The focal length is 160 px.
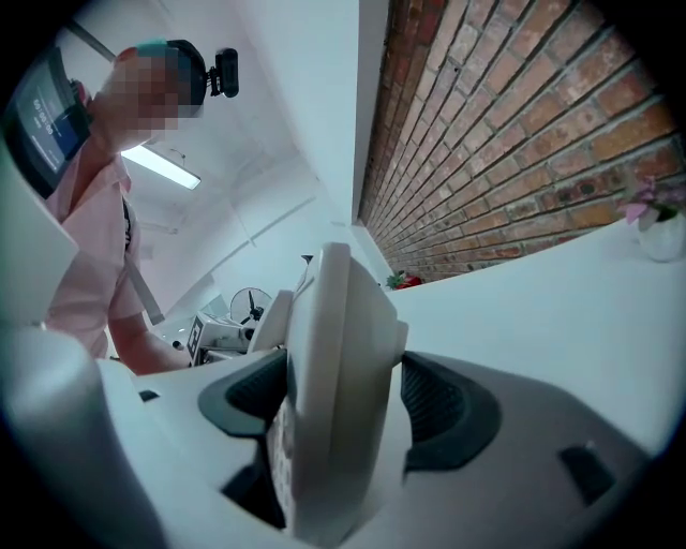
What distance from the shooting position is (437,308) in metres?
0.306

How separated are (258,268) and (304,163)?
184.0 centimetres

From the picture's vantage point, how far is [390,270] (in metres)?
2.115

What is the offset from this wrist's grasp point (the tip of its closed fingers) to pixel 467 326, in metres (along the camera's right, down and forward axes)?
(0.207, 0.032, 0.107)

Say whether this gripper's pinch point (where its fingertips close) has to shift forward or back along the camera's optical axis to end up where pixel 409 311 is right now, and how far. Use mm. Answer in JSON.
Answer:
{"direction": "forward", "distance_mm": 270}

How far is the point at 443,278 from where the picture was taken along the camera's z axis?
92.8cm

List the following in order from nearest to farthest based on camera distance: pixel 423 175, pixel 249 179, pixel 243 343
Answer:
pixel 243 343 < pixel 423 175 < pixel 249 179

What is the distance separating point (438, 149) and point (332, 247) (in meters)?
0.658

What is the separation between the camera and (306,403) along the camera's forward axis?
0.171 feet

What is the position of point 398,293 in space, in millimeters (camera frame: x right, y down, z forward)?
(185, 65, 519)

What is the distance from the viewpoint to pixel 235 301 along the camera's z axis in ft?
6.627

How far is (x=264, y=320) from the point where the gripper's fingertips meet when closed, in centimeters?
8.3

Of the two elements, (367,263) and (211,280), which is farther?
(211,280)

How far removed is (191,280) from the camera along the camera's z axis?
2.404 meters

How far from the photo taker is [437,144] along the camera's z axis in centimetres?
42.6

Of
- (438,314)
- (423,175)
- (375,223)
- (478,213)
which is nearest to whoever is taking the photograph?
(438,314)

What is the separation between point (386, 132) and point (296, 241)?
6.333 ft

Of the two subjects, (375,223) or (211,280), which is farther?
(211,280)

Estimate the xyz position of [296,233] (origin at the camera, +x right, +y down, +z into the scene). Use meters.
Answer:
(-0.680, -0.599, 2.314)

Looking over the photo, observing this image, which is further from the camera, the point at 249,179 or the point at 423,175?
the point at 249,179

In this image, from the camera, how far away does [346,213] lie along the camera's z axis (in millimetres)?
1930

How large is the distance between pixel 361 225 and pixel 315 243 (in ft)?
2.308

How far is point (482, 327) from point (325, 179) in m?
2.124

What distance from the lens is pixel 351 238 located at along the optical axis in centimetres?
225.7

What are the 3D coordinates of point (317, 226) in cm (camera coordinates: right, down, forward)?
(-35.7, -68.2, 229.4)

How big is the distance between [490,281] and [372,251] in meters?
1.926

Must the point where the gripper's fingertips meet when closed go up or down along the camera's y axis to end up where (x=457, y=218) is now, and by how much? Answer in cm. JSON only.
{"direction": "up", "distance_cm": 28.0}
